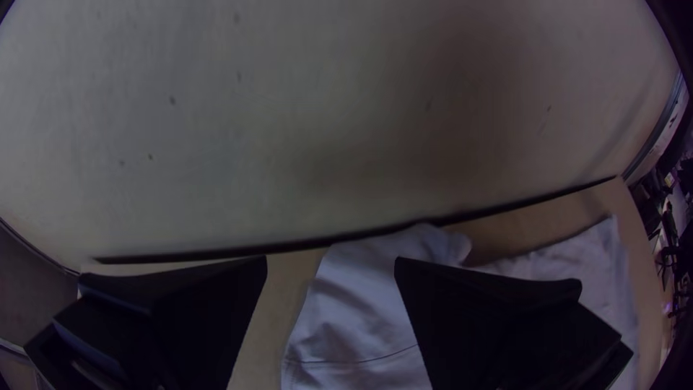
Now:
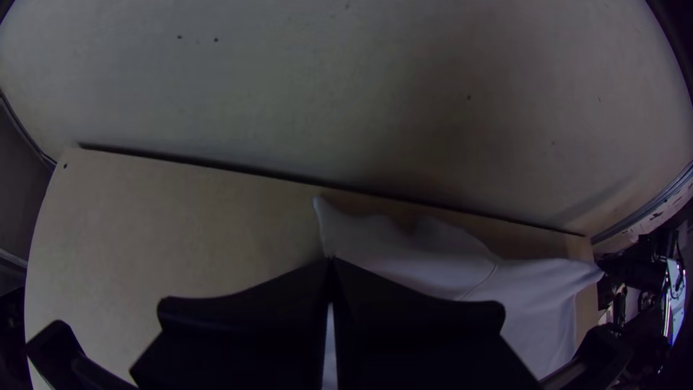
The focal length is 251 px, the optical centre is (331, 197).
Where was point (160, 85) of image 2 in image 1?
[129, 202]
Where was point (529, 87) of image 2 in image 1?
[491, 62]
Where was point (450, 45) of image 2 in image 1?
[370, 61]
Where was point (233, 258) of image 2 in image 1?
[246, 339]
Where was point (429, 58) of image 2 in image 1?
[353, 87]
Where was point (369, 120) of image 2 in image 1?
[327, 173]
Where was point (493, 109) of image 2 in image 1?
[460, 106]
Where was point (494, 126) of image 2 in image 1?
[469, 122]
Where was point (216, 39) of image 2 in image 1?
[147, 154]
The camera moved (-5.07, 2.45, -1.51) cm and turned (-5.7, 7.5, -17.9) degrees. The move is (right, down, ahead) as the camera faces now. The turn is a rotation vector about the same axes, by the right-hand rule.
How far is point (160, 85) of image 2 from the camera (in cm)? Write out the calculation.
Match in image 1: (129, 202)
Lens distortion: too large to triangulate
Estimated depth ≈ 16.2 cm
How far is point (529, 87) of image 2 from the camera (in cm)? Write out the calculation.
Match in image 1: (491, 62)
Lens distortion: too large to triangulate
Estimated depth ≈ 14.3 cm
